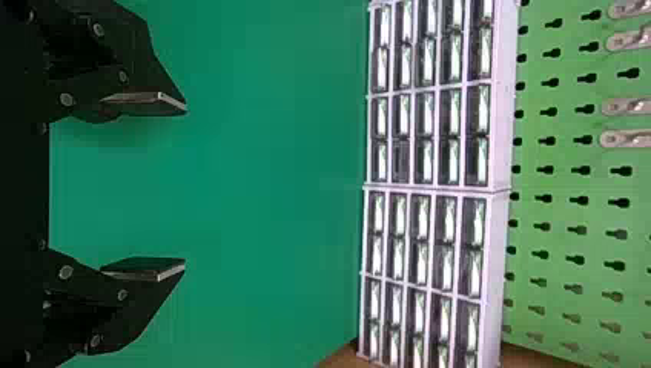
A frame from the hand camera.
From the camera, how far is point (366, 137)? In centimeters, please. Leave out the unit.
61.9

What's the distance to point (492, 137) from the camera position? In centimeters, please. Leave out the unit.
48.5

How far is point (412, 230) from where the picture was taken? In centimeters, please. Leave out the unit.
55.6

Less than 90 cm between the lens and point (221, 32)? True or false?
true

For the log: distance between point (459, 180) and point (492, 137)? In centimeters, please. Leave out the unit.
7.8

